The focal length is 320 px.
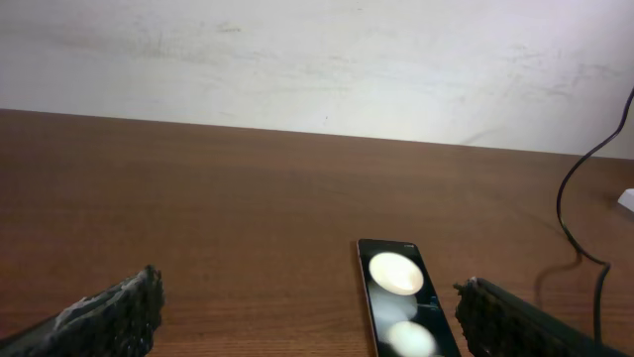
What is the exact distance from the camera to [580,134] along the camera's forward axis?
0.710 m

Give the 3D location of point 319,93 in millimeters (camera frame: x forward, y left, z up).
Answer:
(591, -3, 158)

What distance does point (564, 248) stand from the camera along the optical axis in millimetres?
420

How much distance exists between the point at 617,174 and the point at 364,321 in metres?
0.721

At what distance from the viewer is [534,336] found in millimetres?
68

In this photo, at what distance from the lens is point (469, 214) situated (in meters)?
0.458

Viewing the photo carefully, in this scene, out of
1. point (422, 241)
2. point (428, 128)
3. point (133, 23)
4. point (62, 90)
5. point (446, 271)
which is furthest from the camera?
point (428, 128)

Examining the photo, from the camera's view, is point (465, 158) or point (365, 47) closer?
point (365, 47)

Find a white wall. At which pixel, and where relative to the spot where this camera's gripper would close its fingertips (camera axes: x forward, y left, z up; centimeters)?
(317, 59), offset (46.4, 0.0, 24.2)

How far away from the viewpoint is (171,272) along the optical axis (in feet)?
0.987

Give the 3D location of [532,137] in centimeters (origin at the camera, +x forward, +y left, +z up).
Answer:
(69.8, -47.0, 9.3)

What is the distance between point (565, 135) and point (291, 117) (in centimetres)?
60.5

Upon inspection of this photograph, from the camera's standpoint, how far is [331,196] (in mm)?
448

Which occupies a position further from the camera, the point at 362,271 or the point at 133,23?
the point at 133,23

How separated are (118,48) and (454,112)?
0.614 meters

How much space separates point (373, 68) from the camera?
580mm

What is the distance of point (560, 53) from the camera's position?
60.8 centimetres

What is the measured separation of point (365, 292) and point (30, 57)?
61.1 centimetres
